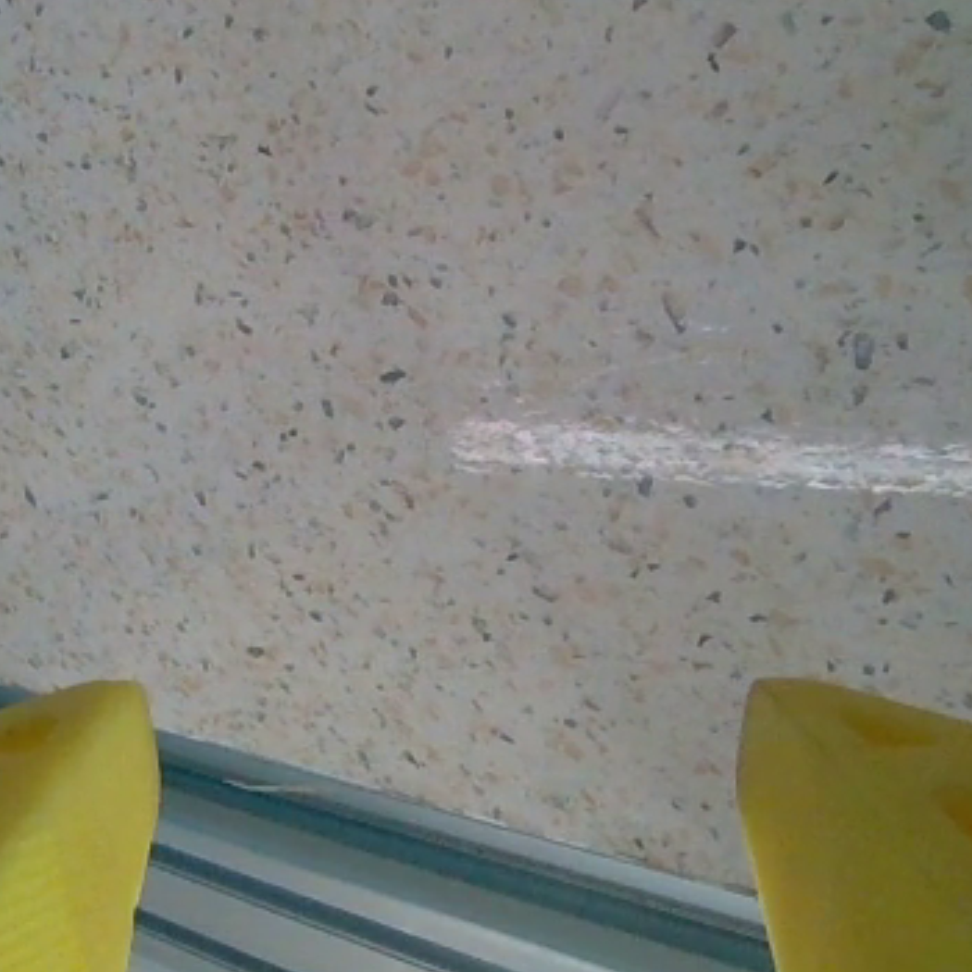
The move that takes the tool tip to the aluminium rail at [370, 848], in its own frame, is 1.6 centimeters left, 14.9 centimeters down and 10.5 centimeters forward.
